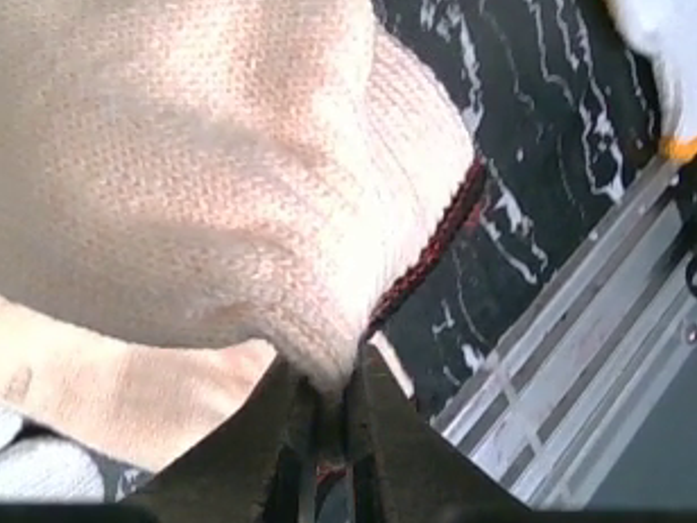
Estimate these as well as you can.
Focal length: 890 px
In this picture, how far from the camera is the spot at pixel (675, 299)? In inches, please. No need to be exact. 16 in
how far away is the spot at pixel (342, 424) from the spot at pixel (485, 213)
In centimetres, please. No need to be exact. 21 cm
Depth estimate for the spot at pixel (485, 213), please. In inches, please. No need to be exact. 13 in
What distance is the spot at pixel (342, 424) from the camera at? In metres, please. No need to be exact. 0.12 m
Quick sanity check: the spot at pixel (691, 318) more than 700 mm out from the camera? No
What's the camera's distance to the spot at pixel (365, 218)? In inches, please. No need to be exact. 5 in
